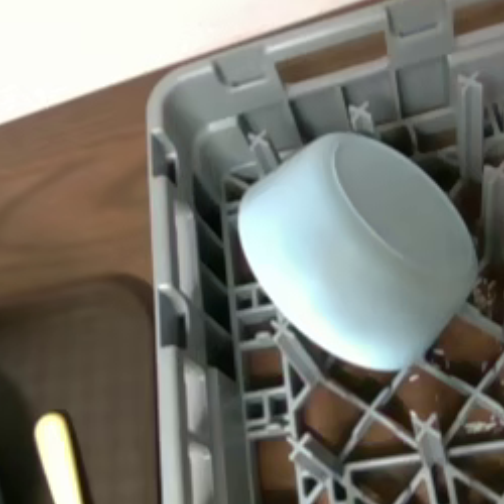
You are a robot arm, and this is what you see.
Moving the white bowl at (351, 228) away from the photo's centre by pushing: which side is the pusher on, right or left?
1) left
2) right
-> 1
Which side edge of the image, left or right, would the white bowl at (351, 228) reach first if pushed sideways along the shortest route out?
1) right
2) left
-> 1
